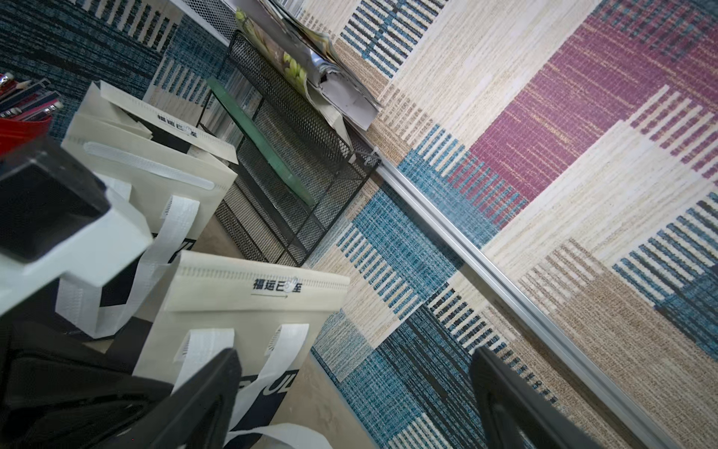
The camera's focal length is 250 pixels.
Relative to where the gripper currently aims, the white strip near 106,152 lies 0.19 metres to the left and 0.05 metres up.
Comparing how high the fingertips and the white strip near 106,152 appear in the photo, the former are lower.
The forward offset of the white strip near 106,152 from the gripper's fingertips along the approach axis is 0.13 metres.
